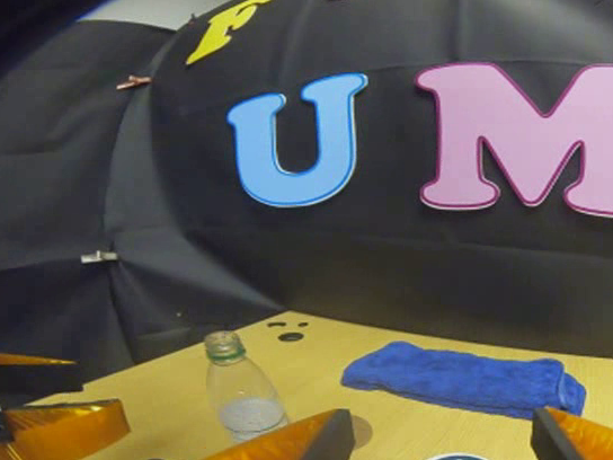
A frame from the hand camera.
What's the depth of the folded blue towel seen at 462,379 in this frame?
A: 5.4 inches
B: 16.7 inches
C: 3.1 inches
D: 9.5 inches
B

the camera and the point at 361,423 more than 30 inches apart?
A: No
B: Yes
A

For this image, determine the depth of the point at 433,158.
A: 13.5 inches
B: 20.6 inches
B

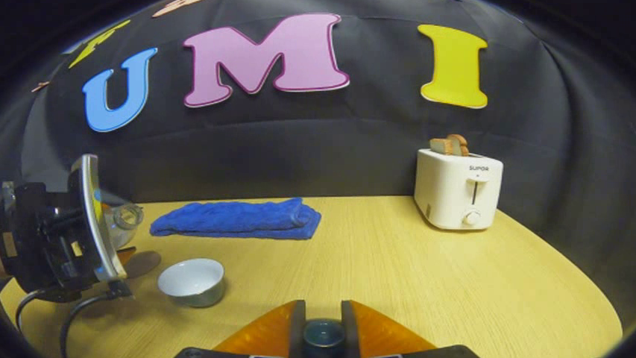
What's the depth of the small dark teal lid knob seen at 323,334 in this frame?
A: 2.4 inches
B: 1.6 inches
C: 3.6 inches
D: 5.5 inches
C

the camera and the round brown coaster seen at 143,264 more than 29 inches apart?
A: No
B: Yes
A

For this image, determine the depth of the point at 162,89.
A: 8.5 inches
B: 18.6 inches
B

